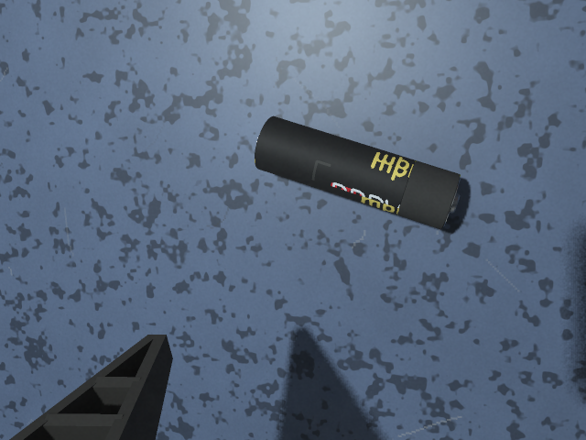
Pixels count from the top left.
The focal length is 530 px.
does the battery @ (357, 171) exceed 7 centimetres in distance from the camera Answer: yes
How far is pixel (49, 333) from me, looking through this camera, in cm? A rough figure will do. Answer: 18 centimetres
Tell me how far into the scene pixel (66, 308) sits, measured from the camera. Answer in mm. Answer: 175 millimetres
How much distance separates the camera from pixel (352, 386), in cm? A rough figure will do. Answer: 15 centimetres
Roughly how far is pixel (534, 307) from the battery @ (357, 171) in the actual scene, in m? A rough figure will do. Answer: 0.06 metres
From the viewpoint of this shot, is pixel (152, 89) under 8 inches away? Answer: yes
